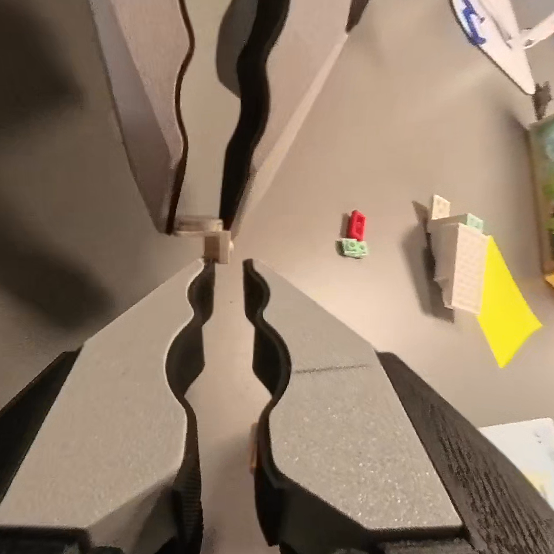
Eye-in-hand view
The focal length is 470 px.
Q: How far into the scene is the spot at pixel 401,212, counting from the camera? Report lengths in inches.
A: roughly 11.7 in
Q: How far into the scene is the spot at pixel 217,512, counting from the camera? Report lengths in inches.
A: roughly 5.8 in
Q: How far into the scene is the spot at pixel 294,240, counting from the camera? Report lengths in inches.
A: roughly 8.7 in
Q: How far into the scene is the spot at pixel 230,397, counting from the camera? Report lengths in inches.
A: roughly 6.6 in
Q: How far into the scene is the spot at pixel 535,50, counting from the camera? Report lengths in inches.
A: roughly 26.8 in
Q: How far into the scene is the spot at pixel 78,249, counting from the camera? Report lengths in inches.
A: roughly 5.8 in
